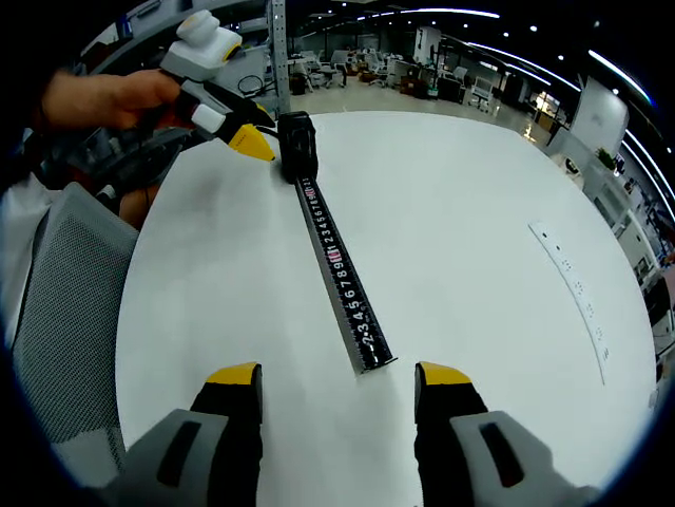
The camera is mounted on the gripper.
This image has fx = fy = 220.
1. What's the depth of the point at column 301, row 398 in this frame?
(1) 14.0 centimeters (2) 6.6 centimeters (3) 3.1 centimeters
1
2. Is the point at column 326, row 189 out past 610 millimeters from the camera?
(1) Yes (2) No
2
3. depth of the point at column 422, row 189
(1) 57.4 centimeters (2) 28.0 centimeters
2
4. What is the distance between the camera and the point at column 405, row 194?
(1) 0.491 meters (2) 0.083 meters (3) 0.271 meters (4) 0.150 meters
3
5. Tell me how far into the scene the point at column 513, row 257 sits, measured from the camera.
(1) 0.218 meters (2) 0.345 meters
1
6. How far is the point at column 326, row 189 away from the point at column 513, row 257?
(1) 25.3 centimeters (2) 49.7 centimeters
1
